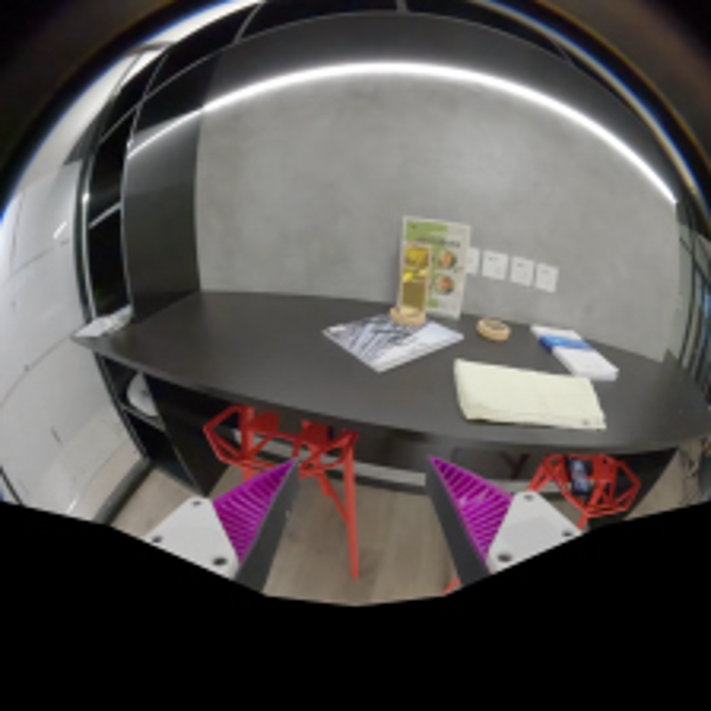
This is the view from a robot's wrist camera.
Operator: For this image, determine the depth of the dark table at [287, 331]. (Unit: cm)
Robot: 73.5 centimeters
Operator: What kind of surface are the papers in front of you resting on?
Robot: A dark desk or counter
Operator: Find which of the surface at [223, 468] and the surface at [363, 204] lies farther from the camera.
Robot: The surface at [223, 468]
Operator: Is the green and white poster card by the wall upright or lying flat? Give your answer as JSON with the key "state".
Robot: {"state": "upright"}
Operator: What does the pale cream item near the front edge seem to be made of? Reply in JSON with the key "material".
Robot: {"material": "fabric"}
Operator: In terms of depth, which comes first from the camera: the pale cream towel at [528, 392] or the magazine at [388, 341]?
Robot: The pale cream towel
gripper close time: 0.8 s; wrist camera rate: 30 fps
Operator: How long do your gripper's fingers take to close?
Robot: My gripper close time is 0.8 s.
